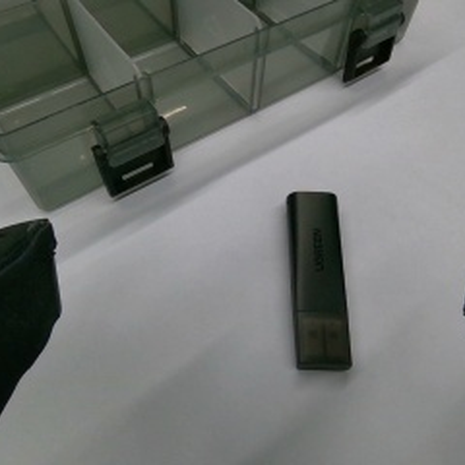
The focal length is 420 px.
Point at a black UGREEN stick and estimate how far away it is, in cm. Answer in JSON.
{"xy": [316, 262], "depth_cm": 13.8}
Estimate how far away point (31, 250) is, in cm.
8.0
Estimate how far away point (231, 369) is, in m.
0.128
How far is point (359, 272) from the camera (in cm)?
14.6
